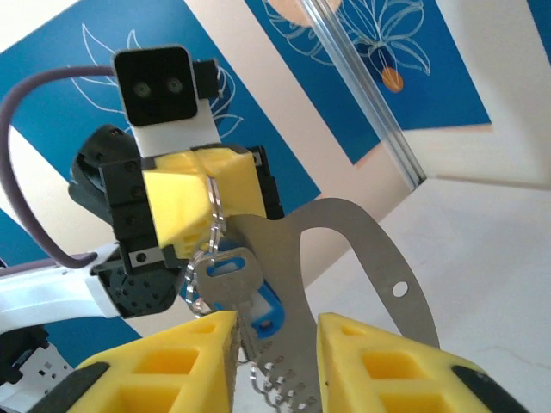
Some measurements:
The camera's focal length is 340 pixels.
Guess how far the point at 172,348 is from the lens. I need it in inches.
2.8in, roughly.
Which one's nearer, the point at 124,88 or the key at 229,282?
The key at 229,282 is nearer the lens.
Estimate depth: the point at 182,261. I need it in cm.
Roughly 16.1cm from the viewpoint.
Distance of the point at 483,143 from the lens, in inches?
25.5in from the camera.
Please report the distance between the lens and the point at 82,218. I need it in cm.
It's 69.0cm away.
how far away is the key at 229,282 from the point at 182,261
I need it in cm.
~4.5cm
